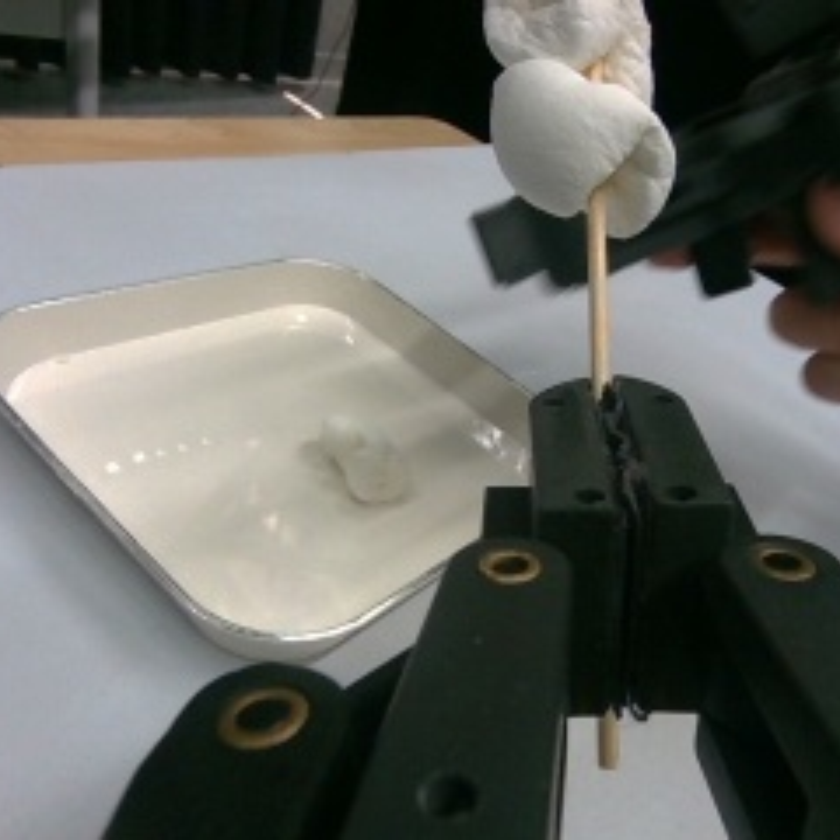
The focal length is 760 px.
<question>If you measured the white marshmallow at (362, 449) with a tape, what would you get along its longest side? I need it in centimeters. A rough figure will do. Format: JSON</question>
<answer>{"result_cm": 3}</answer>
